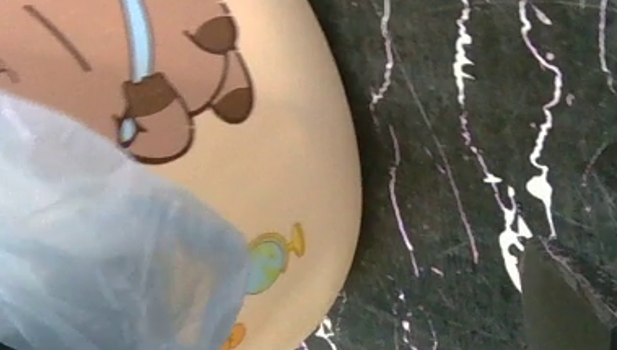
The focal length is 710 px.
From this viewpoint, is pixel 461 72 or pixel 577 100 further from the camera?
pixel 461 72

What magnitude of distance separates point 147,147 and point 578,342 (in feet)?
0.338

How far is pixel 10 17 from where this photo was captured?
0.154 m

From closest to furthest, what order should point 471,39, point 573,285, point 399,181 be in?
point 573,285
point 471,39
point 399,181

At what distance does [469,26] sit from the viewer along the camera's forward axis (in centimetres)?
17.2

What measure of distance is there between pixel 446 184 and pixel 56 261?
0.119m

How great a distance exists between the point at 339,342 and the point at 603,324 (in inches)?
8.20

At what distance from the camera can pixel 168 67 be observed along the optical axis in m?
0.171

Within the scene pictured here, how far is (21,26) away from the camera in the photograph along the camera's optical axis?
15.5cm

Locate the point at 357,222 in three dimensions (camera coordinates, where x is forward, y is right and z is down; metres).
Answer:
(0.231, 0.016, 0.015)

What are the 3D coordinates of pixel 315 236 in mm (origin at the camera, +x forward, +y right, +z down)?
(210, 2, 18)

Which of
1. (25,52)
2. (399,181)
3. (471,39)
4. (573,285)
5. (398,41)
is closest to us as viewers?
(573,285)

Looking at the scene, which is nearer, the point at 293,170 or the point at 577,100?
the point at 577,100

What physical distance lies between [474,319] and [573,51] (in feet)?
0.332

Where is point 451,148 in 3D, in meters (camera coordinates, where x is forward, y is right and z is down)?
(0.196, 0.041, -0.007)

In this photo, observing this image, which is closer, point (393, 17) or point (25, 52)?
point (25, 52)

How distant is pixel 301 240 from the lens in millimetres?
205

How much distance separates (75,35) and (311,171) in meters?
0.073

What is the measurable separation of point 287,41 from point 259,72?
0.014 m

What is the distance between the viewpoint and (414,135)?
20.5 centimetres

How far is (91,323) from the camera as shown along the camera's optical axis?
0.115 meters

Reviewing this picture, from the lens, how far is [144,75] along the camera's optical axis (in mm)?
167

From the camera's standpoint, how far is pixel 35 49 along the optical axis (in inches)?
6.06
